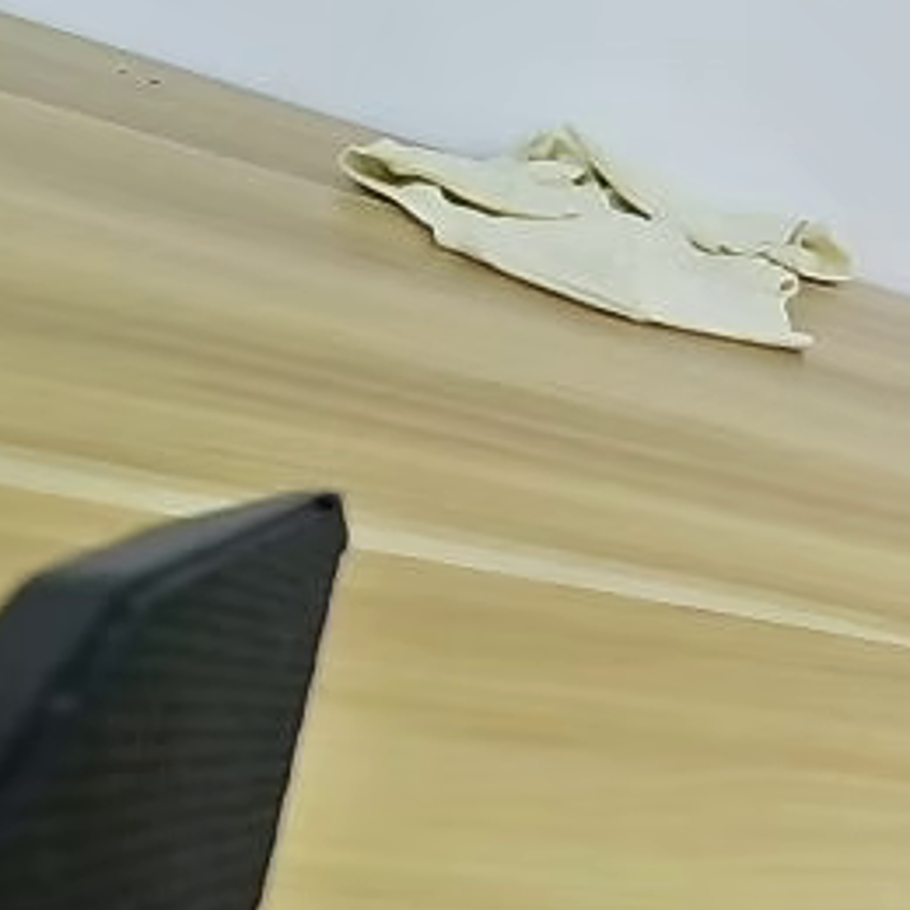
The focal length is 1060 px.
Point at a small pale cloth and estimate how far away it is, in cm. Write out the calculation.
Position in the image: (568, 222)
Edges: (382, 140), (790, 298)
Span in the image = √((790 - 382)² + (298 - 140)²) = 438 px
Actual span ≈ 24.4 cm
Depth = focal length · actual span / span in the image = 1060 · 24.4 / 438 = 59.1 cm
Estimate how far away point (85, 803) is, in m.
0.061
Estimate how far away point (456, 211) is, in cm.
54.4
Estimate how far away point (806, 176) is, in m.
0.693
